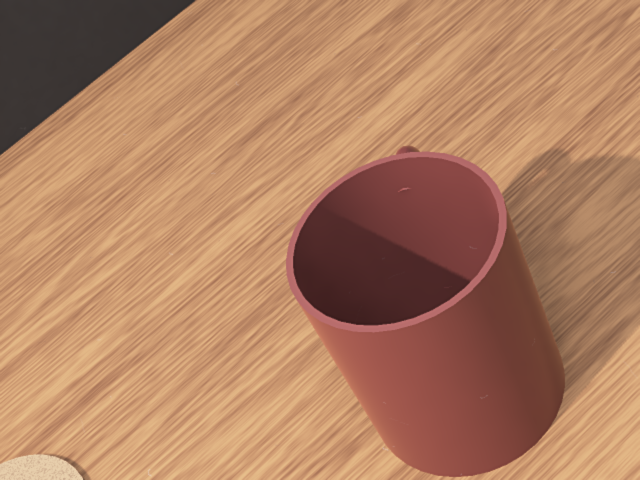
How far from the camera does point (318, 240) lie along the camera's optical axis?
1.600 ft

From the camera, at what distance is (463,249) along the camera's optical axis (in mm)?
520

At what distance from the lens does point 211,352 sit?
1.976ft

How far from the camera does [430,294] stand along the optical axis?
54.7cm

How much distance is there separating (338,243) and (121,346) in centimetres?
18.2

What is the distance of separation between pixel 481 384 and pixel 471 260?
82 millimetres

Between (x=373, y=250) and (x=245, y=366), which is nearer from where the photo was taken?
(x=373, y=250)

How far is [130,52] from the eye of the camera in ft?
2.651

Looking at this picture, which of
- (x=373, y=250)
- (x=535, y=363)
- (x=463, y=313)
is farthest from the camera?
(x=373, y=250)

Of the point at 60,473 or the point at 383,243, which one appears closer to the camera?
the point at 383,243

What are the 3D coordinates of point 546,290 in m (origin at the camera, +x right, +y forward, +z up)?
(0.108, 0.552, -0.024)

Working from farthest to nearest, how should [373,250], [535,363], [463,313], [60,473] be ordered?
[60,473] → [373,250] → [535,363] → [463,313]

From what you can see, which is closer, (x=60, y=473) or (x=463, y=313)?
(x=463, y=313)

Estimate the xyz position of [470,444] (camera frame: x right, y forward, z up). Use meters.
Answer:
(0.063, 0.484, -0.085)

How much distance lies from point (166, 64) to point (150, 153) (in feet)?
0.280

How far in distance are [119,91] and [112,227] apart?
0.128m

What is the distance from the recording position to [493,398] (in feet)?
1.531

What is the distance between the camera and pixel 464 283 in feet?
1.773

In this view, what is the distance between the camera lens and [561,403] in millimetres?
510

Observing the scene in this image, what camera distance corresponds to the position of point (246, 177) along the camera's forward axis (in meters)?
0.680

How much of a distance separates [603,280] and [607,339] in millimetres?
34

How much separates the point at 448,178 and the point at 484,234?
0.035 m

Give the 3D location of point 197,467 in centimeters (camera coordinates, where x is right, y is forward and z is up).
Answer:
(-5.9, 55.8, -11.0)
